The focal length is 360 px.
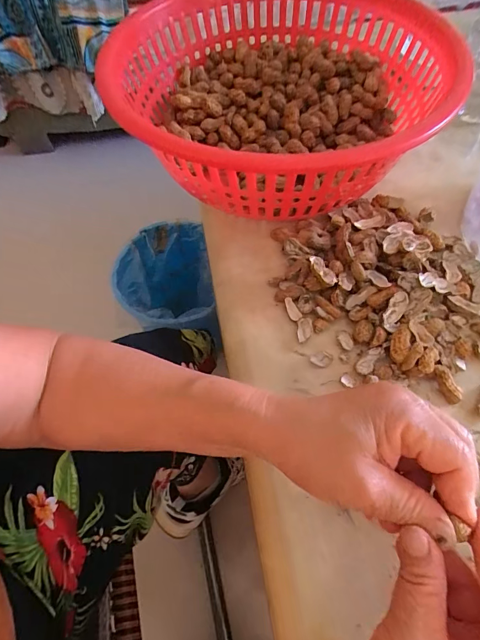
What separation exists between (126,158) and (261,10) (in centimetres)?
85.5

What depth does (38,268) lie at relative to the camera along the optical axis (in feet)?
5.579

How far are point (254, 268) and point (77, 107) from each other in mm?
959

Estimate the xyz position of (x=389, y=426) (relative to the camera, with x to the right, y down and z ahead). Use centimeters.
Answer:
(7.5, 5.3, 18.1)

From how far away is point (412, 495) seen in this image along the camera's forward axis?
182 mm

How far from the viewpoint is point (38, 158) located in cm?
132.3

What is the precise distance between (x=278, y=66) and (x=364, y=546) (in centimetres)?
50.3

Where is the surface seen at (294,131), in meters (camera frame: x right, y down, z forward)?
(0.063, -0.219, 0.413)

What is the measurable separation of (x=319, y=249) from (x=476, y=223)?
0.560 feet

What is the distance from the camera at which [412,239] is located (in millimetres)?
325

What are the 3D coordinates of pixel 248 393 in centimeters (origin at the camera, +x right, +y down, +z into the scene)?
(0.5, 4.5, 22.4)

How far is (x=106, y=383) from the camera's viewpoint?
0.832 ft

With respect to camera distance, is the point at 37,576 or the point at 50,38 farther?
the point at 50,38

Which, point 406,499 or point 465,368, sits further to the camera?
point 465,368

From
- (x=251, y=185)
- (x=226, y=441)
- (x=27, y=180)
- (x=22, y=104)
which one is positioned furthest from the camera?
(x=27, y=180)

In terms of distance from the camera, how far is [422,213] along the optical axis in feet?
1.203

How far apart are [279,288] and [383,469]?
195 millimetres

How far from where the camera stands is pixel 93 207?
1.457m

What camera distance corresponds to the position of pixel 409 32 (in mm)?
391

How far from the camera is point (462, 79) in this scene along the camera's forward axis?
305 millimetres

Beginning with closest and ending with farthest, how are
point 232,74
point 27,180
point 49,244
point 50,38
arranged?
1. point 232,74
2. point 50,38
3. point 27,180
4. point 49,244

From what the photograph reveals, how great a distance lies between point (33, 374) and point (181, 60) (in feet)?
1.323
